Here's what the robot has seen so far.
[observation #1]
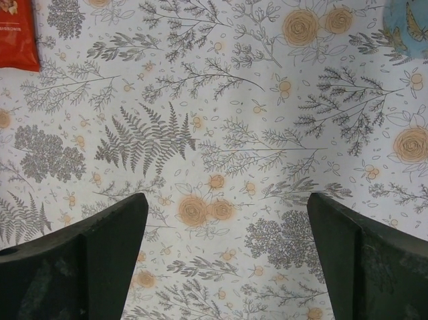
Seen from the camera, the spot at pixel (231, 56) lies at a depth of 35 cm.
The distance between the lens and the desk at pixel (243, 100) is 35 cm.
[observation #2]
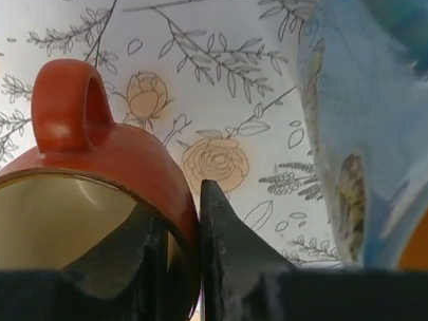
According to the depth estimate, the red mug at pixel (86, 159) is 11 cm from the camera.
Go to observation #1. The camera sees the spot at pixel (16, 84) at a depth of 44 cm.
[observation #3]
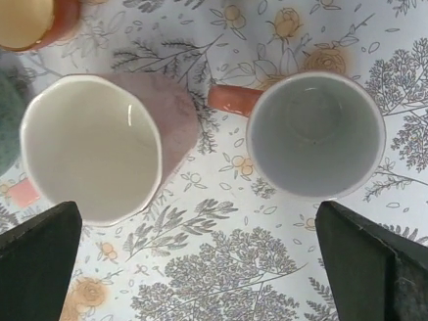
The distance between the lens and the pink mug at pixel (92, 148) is 26 cm.
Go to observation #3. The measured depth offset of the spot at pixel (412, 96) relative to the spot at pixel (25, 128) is 6 cm.
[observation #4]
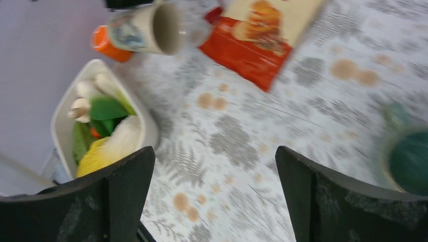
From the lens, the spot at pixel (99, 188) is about 8 cm away.
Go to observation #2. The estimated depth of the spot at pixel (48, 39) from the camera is 17 cm.
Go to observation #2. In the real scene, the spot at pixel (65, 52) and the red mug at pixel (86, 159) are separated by 8 cm, point to point.
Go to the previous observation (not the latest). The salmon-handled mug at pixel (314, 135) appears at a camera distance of 30 cm.
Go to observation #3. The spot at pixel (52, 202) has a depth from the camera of 23 cm.
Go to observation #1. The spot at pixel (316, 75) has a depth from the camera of 32 cm.
